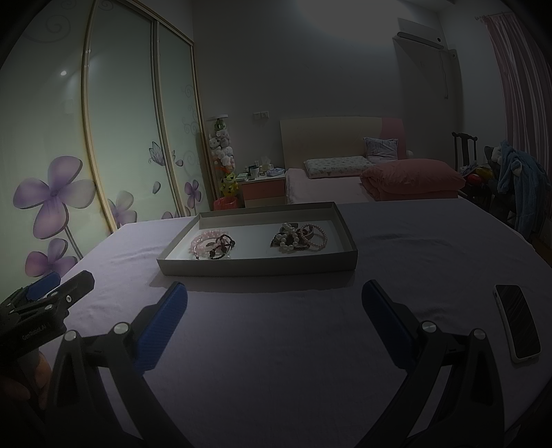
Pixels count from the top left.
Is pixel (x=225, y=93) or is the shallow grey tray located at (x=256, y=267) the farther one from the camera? Pixel (x=225, y=93).
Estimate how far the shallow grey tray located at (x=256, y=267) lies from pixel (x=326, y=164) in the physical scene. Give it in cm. 180.4 cm.
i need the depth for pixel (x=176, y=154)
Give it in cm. 160.5 cm.
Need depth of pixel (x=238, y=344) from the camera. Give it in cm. 20.3 cm.
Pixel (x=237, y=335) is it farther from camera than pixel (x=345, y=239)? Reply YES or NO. NO.
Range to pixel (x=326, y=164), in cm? 190.9 cm.
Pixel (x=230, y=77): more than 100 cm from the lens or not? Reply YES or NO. YES.
